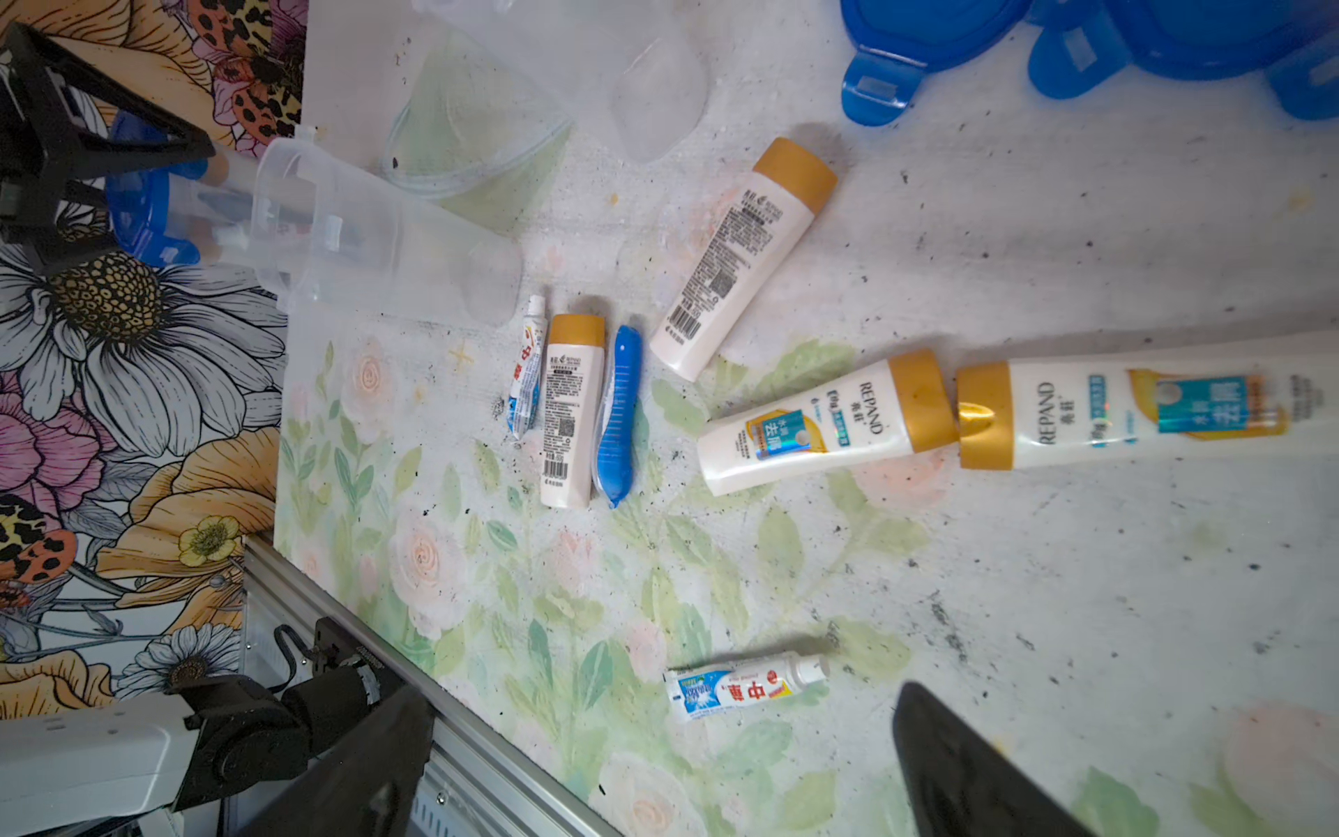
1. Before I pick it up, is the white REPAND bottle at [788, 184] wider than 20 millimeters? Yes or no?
yes
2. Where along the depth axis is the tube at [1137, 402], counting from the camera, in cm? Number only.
16.8
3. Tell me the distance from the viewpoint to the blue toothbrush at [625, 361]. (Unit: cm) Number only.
29.4
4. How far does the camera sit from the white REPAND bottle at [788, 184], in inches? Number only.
9.0
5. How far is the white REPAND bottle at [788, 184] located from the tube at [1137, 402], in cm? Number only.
16.2
